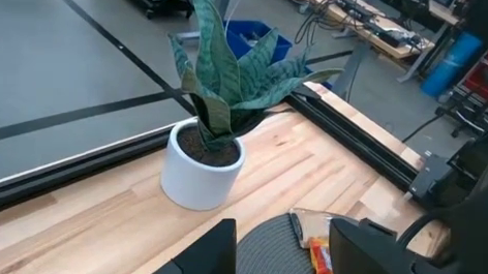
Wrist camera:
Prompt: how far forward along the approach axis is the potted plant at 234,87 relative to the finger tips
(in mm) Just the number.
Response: 237

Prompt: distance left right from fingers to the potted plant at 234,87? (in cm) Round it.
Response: left 3

